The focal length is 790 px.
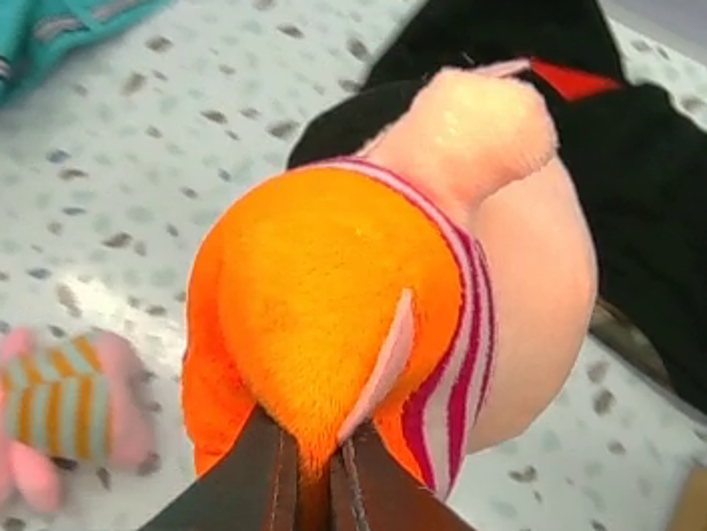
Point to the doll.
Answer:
(347, 287)

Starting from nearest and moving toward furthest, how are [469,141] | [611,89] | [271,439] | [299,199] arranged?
[271,439], [299,199], [469,141], [611,89]

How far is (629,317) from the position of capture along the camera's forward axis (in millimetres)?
581

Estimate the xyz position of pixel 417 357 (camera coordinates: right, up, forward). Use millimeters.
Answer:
(11, -15, 132)

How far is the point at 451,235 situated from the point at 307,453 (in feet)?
0.173

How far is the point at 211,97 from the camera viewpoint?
671 mm

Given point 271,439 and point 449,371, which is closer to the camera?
point 271,439

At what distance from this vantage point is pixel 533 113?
157mm

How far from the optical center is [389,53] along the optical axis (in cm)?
66.7

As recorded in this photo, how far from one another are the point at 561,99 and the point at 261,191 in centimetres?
55.5

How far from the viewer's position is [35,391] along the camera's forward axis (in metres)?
0.487

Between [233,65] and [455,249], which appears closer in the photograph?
[455,249]

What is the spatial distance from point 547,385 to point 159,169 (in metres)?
0.508

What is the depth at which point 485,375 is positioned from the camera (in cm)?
15.7

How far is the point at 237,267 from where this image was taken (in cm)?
12.7

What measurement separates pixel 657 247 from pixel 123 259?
40.1 centimetres

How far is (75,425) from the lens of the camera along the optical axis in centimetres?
48.6

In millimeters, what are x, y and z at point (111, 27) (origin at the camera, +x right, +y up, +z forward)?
(-208, 204, 678)
